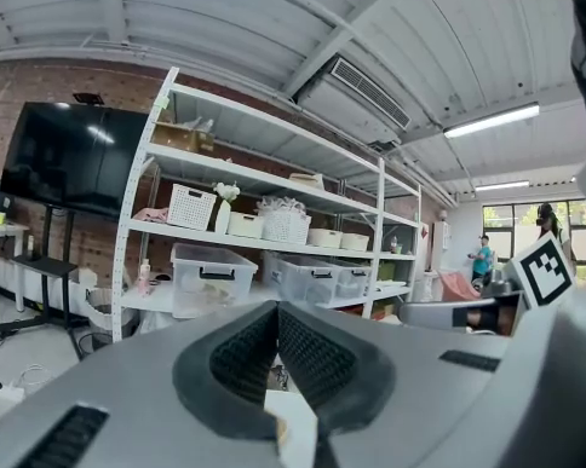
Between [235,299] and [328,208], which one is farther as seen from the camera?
[328,208]

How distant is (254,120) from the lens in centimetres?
111.6

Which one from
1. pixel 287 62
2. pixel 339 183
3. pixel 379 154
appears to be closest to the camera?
pixel 287 62

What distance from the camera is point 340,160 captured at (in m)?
1.648

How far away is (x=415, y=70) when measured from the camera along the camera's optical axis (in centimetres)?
131.3

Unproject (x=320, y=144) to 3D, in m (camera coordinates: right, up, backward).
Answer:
(0.227, 0.700, -1.338)

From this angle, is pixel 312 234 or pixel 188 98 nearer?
pixel 188 98

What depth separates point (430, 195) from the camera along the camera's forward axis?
4160 millimetres

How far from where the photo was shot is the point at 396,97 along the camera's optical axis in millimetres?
1792

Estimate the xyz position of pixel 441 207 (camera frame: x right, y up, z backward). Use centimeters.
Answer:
(449.2, 69.1, -478.3)

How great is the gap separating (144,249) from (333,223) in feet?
6.577

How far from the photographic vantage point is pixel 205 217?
945 millimetres

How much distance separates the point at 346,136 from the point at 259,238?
1.885m

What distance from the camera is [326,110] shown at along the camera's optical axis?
1842mm

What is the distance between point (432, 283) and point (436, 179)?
2482 millimetres

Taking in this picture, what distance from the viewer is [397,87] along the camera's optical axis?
1628 mm

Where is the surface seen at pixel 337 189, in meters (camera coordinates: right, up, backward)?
(0.568, 0.560, -2.263)

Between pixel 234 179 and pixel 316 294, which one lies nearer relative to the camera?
pixel 234 179

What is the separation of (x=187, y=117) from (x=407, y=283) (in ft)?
10.239

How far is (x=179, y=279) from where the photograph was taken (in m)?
0.729

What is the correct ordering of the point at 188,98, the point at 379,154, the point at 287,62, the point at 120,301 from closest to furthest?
the point at 120,301 → the point at 188,98 → the point at 287,62 → the point at 379,154

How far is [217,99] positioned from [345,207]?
135.1cm

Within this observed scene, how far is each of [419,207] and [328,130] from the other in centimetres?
161.8
